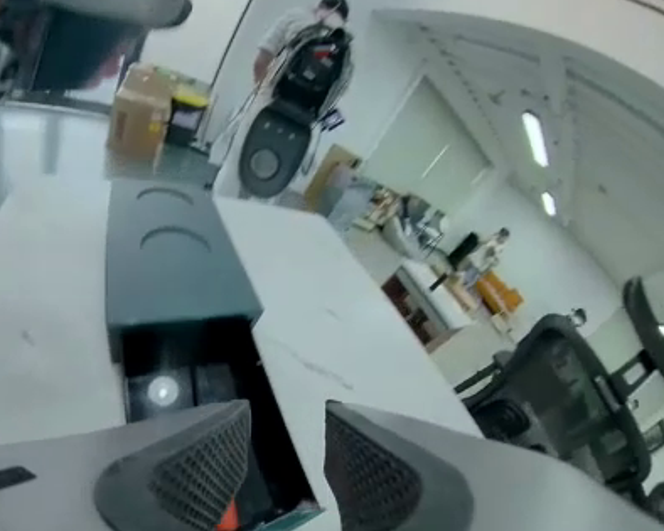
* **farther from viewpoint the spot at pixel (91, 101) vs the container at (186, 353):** spot at pixel (91, 101)
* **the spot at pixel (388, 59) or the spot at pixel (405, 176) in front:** spot at pixel (388, 59)
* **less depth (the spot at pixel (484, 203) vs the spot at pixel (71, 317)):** spot at pixel (71, 317)
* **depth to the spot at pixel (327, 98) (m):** 1.13
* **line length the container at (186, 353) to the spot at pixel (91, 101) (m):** 3.46
